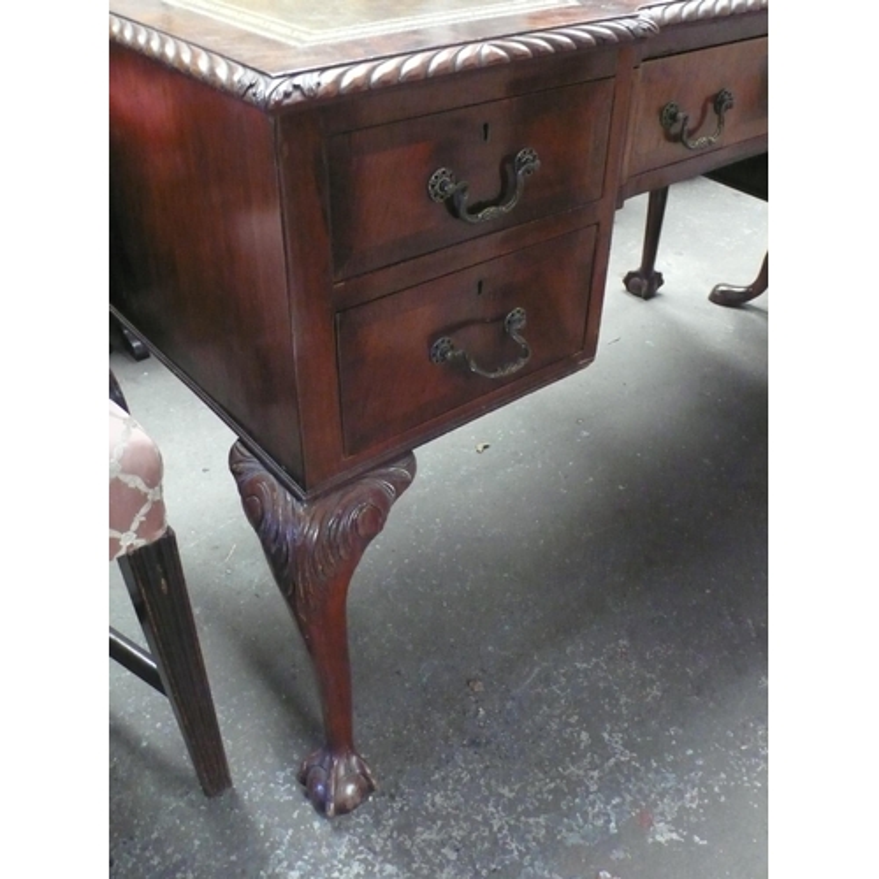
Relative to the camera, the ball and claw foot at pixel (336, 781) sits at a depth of 168 cm.
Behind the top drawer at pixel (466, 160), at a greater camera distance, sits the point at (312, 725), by 46 cm.
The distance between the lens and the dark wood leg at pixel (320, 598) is 152 cm.
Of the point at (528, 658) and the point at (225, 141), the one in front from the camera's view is the point at (225, 141).
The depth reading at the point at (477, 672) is 191 cm.
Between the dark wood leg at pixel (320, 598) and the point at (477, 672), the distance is 46 cm.
